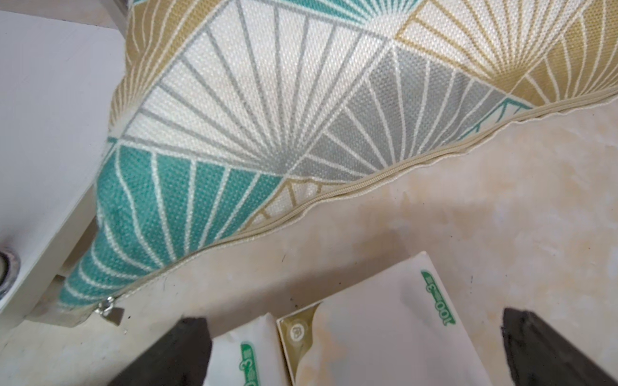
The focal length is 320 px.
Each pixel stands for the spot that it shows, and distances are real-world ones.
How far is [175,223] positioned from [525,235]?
0.234 m

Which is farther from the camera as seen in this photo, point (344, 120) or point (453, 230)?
point (453, 230)

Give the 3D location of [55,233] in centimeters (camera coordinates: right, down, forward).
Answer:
(-13.8, 1.9, 20.4)

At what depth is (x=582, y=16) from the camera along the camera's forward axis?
145mm

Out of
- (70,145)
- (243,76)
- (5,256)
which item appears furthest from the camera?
(70,145)

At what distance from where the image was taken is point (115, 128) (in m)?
0.149

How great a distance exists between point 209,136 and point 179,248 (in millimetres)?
49

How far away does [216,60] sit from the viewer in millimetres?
137

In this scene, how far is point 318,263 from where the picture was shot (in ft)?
0.785

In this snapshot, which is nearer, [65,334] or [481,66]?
[481,66]

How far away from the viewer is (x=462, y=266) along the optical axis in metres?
0.224

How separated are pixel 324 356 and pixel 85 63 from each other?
0.262 metres

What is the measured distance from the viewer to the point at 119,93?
0.521 ft

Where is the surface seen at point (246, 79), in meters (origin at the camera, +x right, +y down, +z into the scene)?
(-0.025, -0.045, 0.137)

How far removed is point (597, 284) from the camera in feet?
0.674

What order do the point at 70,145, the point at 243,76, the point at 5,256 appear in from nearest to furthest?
the point at 243,76
the point at 5,256
the point at 70,145

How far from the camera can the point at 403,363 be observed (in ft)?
0.506

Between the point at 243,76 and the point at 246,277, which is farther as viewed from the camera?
the point at 246,277

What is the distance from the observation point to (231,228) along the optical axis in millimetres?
158

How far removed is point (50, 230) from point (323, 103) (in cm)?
17.0

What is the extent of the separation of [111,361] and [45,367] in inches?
1.56

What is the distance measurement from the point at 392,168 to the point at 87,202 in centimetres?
18.4

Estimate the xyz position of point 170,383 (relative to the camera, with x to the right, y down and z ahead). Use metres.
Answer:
(-0.034, 0.044, 0.092)
